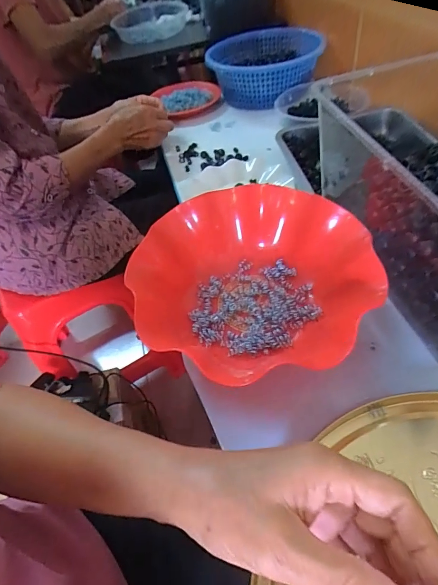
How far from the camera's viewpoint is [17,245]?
0.654 meters

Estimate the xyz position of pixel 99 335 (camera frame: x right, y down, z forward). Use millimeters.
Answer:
(-444, 158, 1296)

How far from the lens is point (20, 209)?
58.7 cm

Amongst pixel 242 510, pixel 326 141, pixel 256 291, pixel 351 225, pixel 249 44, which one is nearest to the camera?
pixel 242 510

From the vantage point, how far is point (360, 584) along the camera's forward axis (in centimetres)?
15.2

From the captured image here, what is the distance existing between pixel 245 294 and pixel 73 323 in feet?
3.446

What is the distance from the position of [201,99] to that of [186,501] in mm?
935

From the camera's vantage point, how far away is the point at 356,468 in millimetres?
178

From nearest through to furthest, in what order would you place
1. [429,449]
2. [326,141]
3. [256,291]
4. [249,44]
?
[429,449], [256,291], [326,141], [249,44]

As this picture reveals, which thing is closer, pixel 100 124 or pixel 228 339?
pixel 228 339

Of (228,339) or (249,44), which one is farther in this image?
(249,44)

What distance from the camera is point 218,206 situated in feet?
1.321

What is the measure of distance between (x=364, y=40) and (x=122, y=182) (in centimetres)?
62.6

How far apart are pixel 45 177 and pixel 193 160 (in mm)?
288

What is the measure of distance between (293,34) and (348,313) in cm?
89.3

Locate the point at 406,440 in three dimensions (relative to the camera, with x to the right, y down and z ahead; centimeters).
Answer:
(14.9, 11.7, 27.7)

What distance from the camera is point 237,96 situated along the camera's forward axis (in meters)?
0.848

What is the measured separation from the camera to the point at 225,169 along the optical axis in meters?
0.663

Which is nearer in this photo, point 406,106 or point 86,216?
point 406,106

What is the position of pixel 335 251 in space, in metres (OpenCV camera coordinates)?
(0.118, -0.041, 0.353)

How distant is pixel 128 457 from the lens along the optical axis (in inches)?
8.67

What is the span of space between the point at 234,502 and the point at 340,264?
9.66 inches

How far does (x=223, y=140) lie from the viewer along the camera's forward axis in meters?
0.822
